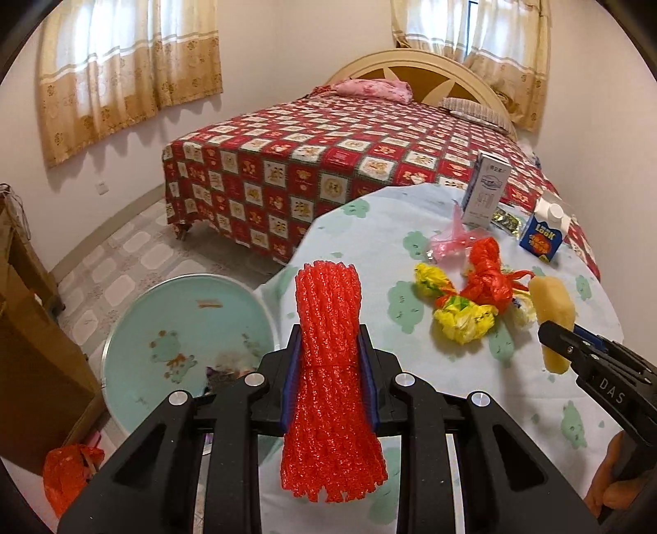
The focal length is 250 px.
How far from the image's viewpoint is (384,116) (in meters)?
1.132

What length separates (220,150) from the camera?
0.728 metres

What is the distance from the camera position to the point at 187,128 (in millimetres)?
1597

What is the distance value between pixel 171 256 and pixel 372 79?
2.271 metres

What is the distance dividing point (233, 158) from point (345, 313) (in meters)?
0.787

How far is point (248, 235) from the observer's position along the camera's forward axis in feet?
3.097

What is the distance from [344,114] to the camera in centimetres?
105.4

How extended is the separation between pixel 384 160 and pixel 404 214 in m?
0.271

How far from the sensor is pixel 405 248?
0.332 metres

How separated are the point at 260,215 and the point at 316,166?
1.014ft

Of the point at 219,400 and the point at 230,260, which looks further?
the point at 230,260

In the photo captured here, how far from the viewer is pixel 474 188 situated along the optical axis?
13.53 inches

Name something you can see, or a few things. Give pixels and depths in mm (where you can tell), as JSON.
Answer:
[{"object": "orange bag", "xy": [70, 477]}, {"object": "red foam net sleeve", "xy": [329, 321]}, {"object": "pale green round bin", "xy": [185, 341], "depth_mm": 337}, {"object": "red-checked bed", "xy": [329, 164], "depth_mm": 597}]

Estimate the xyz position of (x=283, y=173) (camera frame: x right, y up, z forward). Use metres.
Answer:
(-0.128, 0.275, 0.677)

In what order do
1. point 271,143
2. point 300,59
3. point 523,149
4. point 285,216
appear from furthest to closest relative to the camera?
point 300,59 → point 523,149 → point 285,216 → point 271,143

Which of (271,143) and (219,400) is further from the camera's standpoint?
(271,143)

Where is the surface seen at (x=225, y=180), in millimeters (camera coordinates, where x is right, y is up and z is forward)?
(-368, 319, 811)

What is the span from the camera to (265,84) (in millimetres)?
2072
